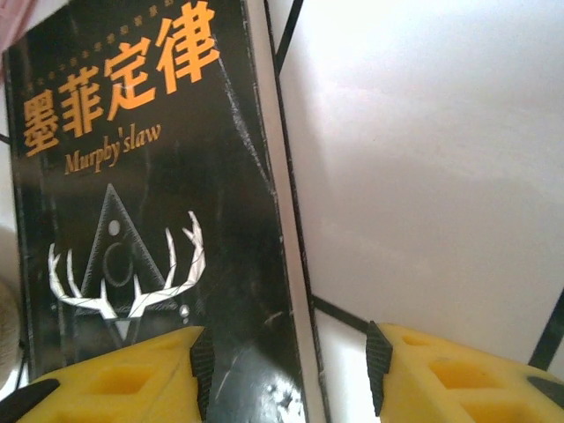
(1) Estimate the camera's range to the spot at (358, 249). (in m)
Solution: ~0.106 m.
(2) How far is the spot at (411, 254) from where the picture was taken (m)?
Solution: ~0.099 m.
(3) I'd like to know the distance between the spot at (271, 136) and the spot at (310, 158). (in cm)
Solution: ~1.5 cm.
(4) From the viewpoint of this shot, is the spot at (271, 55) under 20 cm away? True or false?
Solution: True.
